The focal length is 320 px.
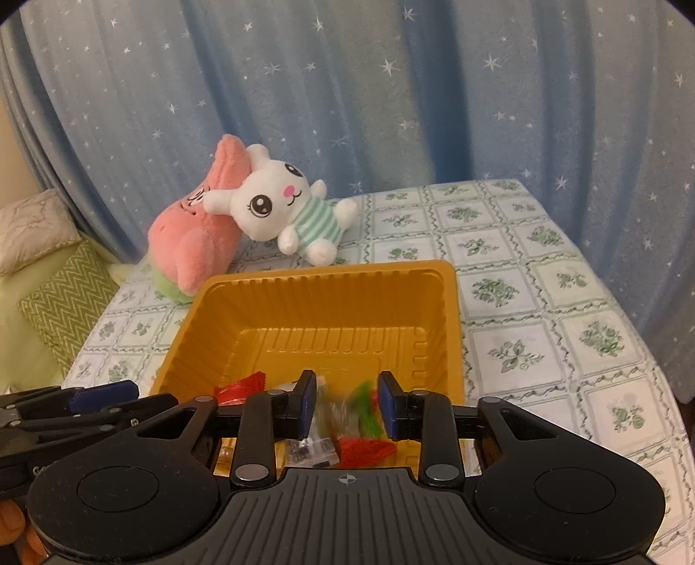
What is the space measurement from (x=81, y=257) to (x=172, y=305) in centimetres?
88.2

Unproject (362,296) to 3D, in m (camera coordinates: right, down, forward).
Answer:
(0.015, -0.004, 0.310)

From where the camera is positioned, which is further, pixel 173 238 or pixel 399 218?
pixel 399 218

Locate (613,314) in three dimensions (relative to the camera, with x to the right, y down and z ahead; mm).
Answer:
(286, 15, 262)

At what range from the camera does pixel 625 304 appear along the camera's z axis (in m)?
0.59

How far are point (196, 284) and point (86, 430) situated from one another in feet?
0.87

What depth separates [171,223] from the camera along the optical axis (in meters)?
0.38

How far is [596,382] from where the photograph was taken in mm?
225

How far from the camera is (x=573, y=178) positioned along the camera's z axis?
511 mm

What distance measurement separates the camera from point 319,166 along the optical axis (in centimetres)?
64.5

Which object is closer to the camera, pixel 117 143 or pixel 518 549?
pixel 518 549

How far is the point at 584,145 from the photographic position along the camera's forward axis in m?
0.45

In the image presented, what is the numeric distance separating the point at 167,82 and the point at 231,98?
6.89 inches

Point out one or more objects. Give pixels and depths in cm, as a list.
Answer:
- blurry green candy [365, 411]: 24.8 cm

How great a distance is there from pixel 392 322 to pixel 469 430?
0.24 metres

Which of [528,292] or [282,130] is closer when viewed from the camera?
[528,292]

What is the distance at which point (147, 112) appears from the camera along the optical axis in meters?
0.62

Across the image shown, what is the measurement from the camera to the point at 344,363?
0.31m
